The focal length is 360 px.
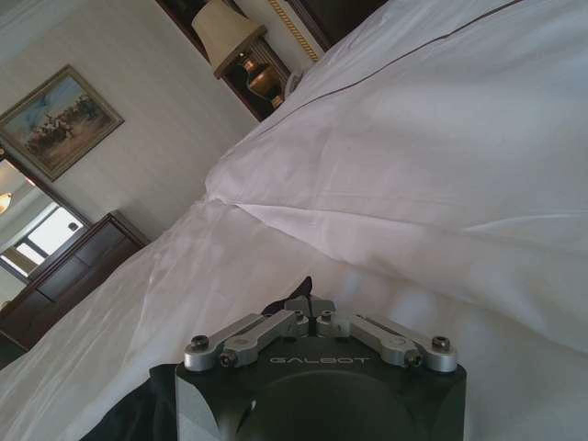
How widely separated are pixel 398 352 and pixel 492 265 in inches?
1.88

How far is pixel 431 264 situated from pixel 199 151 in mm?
3453

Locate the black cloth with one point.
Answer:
[277, 306]

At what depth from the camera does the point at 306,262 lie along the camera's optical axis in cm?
29.1

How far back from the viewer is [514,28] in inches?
8.17

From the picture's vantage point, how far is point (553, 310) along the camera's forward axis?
10.9cm

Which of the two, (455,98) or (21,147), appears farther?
(21,147)

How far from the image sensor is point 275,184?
437 millimetres

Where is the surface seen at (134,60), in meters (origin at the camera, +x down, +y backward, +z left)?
(-1.443, -3.159, 1.376)

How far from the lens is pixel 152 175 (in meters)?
3.284

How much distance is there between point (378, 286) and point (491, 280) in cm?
8.0

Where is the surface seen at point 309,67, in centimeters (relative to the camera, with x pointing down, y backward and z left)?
(-88.1, -202.9, -10.7)

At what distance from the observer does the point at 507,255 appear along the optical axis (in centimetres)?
12.4

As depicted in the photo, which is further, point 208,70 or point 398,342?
point 208,70

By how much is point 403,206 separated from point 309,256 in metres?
0.129

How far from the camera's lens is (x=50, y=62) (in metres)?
2.945

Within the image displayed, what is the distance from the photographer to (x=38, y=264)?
2.993 meters

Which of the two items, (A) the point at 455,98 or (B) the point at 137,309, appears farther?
(B) the point at 137,309
